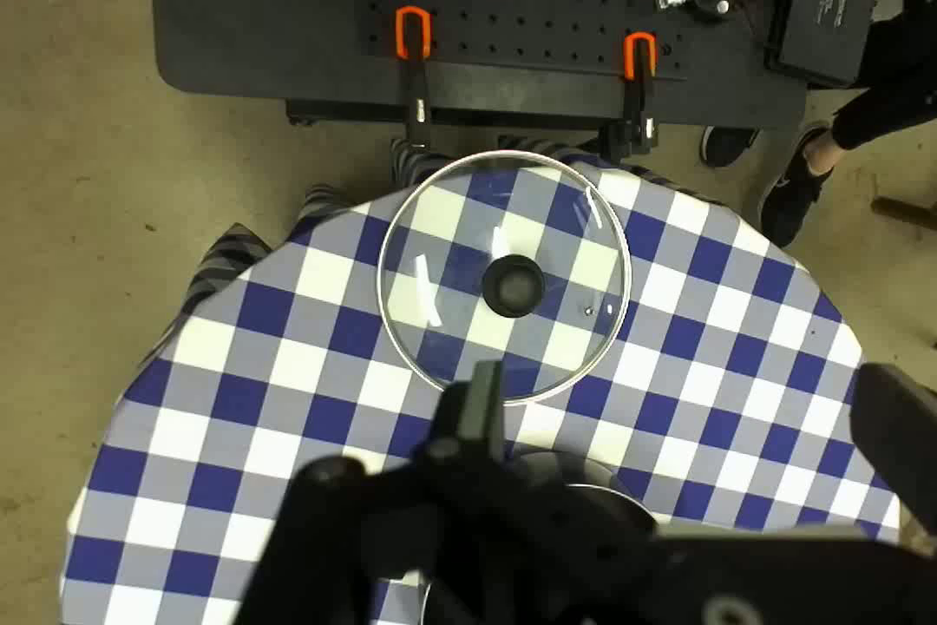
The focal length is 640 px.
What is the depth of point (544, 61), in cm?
59.3
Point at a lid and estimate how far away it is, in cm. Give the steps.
Position in the image: (503, 263)
Edge pixels: (383, 246), (626, 303)
Apparent span = √((626 - 383)² + (303 - 246)²) = 250 px
Physical span ≈ 24.4 cm
Distance from the camera = focal length × physical span / apparent span = 640 × 24.4 / 250 = 62.5 cm
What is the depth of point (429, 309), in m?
0.611
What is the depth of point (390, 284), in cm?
60.0
